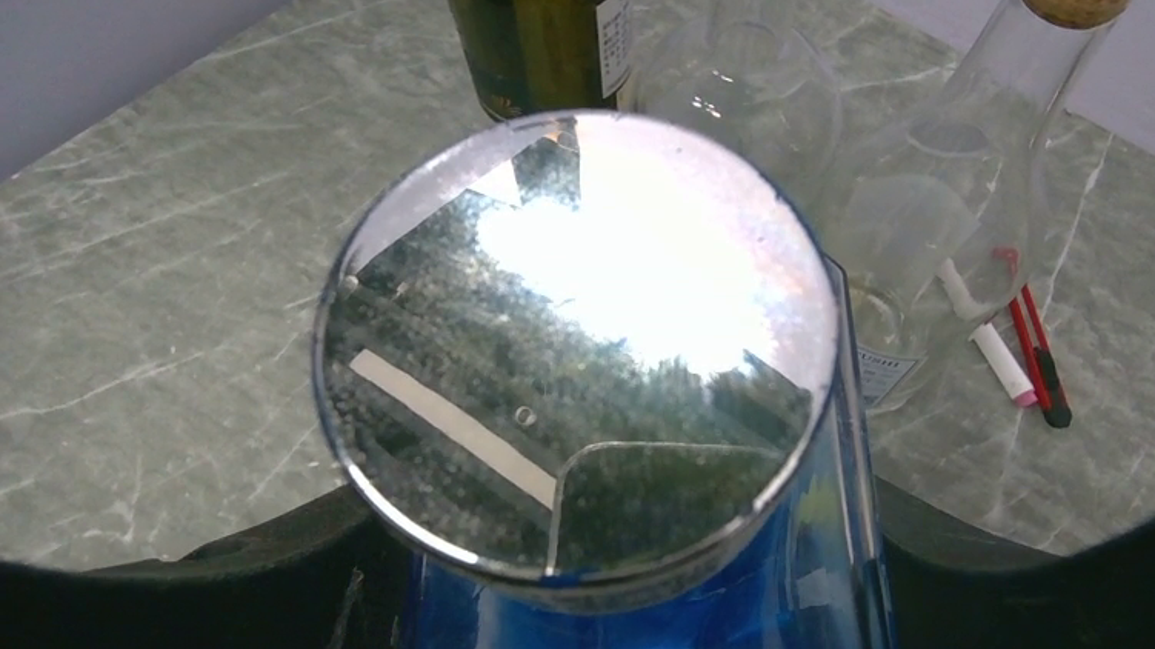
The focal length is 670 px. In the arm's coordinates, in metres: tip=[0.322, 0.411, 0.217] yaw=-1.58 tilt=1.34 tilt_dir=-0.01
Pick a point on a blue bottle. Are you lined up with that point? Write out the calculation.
Blue bottle: pixel (586, 357)
Going straight down, the gripper lands at: (638, 434)
Error right in the image ≈ -0.004 m
Error up in the image ≈ -0.020 m (measured parallel to the ground, though from here the point appears above the landing spot)
Image right, in the arm's axes = (cos(yaw), sin(yaw)) = (cos(-1.58), sin(-1.58)) = (-0.009, -1.000)
Image up, in the arm's axes = (-sin(yaw), cos(yaw)) = (1.000, -0.009)
Move = error right × image right + error up × image up = -0.004 × (-0.009, -1.000) + (-0.020) × (1.000, -0.009) = (-0.020, 0.004) m
Goal = tip + move = (0.322, 0.411) + (-0.020, 0.004) = (0.302, 0.415) m
Length of the move = √((-0.020)² + 0.004²) = 0.02040 m
Lined up (within 0.02 m)? 0.02040 ≥ 0.02, so no
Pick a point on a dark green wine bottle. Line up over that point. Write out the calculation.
Dark green wine bottle: pixel (545, 34)
Going straight down, the gripper lands at: (638, 434)
Error right in the image ≈ -0.040 m
Error up in the image ≈ 0.171 m
Image right, in the arm's axes = (cos(yaw), sin(yaw)) = (cos(-1.58), sin(-1.58)) = (-0.009, -1.000)
Image up, in the arm's axes = (-sin(yaw), cos(yaw)) = (1.000, -0.009)
Move = error right × image right + error up × image up = -0.040 × (-0.009, -1.000) + 0.171 × (1.000, -0.009) = (0.171, 0.038) m
Goal = tip + move = (0.322, 0.411) + (0.171, 0.038) = (0.493, 0.449) m
Length of the move = √(0.171² + 0.038²) = 0.175 m
Lined up before moving (within 0.02 m)? 0.175 ≥ 0.02, so no
